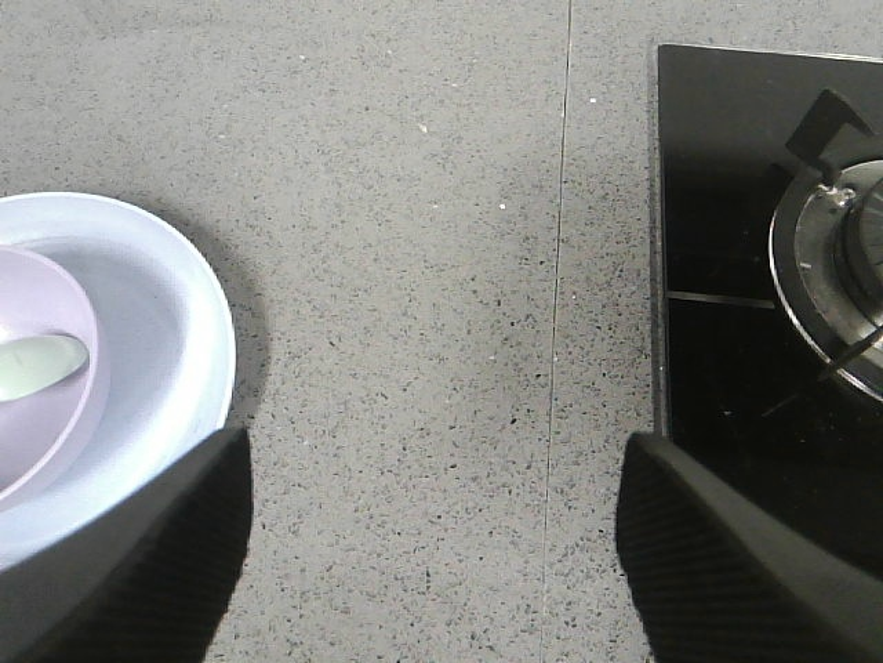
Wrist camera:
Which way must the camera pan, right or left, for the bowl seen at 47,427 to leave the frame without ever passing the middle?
right
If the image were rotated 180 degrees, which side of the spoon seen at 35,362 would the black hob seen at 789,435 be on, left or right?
left
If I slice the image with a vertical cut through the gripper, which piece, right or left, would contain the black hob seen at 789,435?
right
